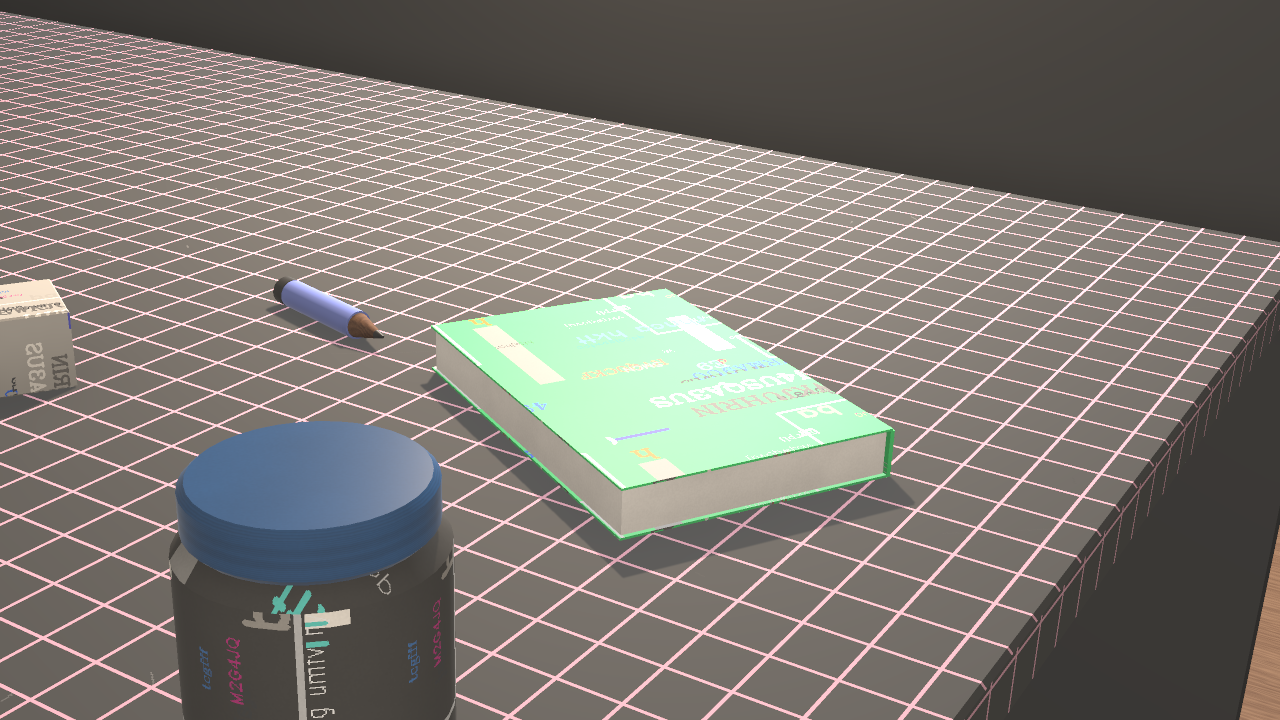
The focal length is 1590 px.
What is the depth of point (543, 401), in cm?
65.3
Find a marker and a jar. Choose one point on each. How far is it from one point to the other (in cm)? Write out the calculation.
Marker: at (325, 309), depth ~ 77.4 cm
Jar: at (314, 578), depth ~ 37.8 cm
Offset across the image ~ 10.8 cm
Depth offset = 77.4 - 37.8 = 39.6 cm
Straight-line distance = sqrt(offset across the image**2 + depth offset**2) = sqrt(10.8**2 + 39.6**2) = 41.0 cm
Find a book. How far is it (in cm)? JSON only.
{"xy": [658, 410], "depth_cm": 64.8}
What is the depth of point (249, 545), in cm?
37.5
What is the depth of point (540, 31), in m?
1.20
